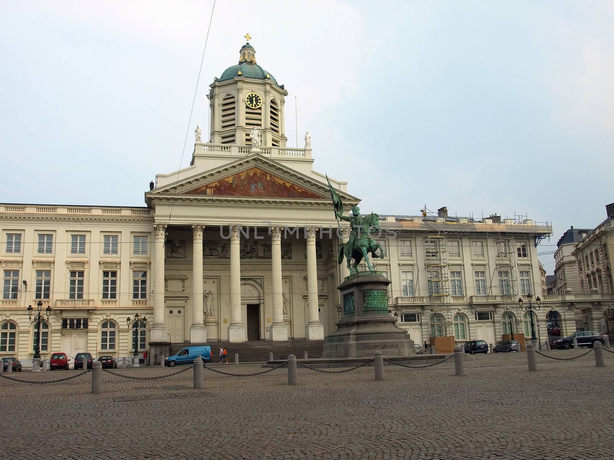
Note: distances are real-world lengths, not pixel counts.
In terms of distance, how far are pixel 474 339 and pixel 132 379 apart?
137ft

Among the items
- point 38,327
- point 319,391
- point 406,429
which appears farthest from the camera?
point 38,327

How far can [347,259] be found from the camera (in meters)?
30.4

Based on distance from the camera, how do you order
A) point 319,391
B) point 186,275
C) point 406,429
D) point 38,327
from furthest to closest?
point 186,275 > point 38,327 > point 319,391 > point 406,429

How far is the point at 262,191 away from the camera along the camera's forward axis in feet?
173

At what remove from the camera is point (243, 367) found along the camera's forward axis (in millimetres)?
35406

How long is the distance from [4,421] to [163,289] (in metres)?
38.5

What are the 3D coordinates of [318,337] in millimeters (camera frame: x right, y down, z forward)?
(983, 9075, 51312)

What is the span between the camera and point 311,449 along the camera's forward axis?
8.87m

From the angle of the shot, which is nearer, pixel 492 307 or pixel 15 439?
pixel 15 439

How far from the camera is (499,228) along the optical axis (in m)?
63.2

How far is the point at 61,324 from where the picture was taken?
164 ft

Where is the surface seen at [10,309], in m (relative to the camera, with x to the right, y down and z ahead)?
(-24.02, 6.49, 49.56)

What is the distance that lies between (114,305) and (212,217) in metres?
11.1

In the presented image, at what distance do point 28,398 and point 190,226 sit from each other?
3540 centimetres

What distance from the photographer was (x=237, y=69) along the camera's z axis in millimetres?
66000

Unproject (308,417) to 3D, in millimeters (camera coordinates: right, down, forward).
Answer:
(26, 3666, 11922)

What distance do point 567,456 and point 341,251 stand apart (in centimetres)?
2389

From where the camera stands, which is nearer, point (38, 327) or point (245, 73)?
point (38, 327)

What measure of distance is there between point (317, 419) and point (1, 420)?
21.3ft

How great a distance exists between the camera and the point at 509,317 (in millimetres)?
61469

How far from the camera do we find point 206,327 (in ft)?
178

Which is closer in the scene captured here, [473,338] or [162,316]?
[162,316]
